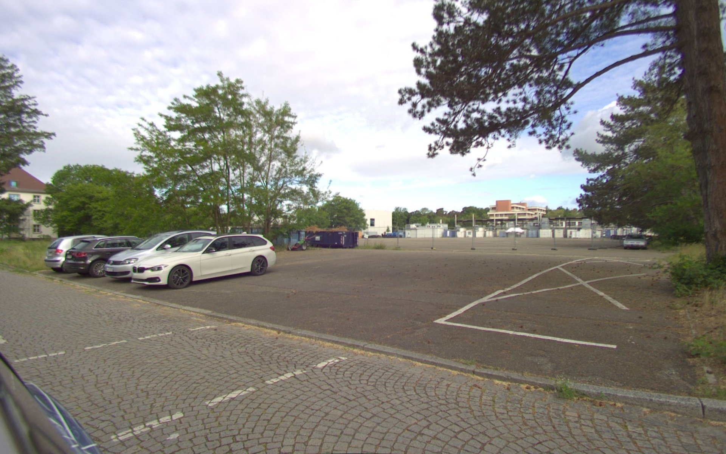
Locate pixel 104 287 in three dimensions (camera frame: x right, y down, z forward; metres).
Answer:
(-7.91, 1.87, 11.81)

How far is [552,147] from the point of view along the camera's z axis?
14801 millimetres

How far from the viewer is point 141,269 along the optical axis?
1055cm

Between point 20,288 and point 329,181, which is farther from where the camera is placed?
point 329,181

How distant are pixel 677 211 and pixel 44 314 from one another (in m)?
44.6

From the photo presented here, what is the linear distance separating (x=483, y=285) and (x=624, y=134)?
126 feet

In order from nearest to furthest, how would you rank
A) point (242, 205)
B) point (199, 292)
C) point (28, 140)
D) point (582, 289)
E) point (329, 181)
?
1. point (582, 289)
2. point (199, 292)
3. point (242, 205)
4. point (329, 181)
5. point (28, 140)

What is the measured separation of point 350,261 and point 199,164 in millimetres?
9682

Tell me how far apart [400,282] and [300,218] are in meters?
17.2

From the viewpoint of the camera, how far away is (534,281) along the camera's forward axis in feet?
33.1

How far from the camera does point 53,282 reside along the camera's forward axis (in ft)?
44.7

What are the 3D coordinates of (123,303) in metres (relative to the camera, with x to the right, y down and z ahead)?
(-5.49, 1.76, 8.84)

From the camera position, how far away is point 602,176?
42307mm

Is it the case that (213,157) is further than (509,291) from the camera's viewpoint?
Yes

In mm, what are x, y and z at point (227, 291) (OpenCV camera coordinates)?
(-3435, 1696, 9968)

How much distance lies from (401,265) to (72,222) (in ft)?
256

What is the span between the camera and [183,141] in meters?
20.1

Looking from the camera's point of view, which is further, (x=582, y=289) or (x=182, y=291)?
(x=182, y=291)

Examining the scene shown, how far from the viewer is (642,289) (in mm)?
8551

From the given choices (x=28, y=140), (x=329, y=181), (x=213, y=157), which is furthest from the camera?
(x=28, y=140)

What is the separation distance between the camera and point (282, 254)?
22825 mm

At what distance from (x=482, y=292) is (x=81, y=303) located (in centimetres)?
916

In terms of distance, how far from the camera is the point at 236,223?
949 inches
